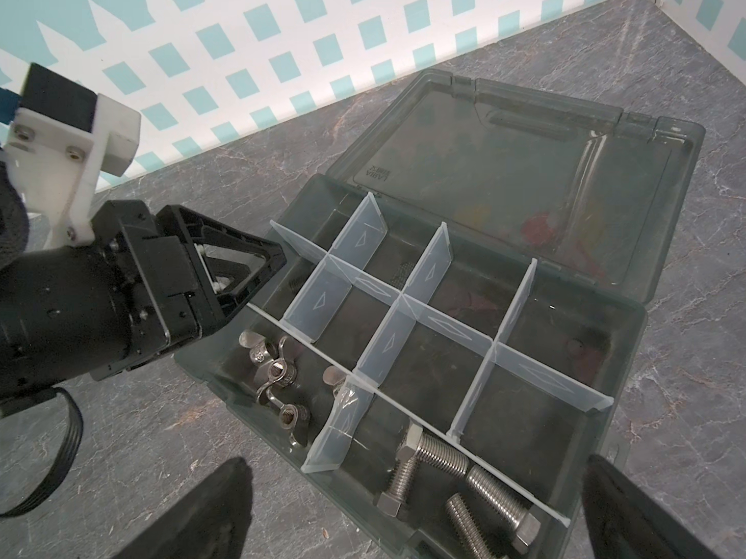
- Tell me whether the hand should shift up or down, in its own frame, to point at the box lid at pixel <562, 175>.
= up
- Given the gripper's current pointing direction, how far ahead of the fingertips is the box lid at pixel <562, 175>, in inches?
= 10.9
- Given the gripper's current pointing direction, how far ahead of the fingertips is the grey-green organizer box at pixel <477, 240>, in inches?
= 7.5
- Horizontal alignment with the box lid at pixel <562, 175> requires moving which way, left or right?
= right
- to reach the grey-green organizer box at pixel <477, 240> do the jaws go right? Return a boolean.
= True
